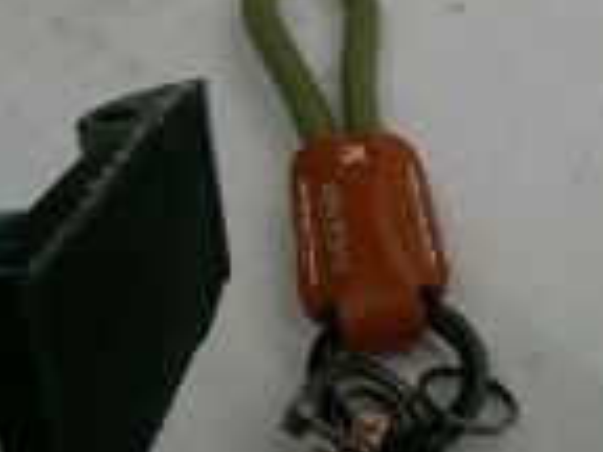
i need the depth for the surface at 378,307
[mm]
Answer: 140 mm
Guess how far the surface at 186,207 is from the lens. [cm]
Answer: 10.5 cm
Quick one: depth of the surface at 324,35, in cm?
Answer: 19.4 cm
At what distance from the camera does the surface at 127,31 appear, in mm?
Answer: 200 mm
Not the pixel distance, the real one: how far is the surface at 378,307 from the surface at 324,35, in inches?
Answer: 3.0 in
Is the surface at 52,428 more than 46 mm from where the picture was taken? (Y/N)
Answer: Y
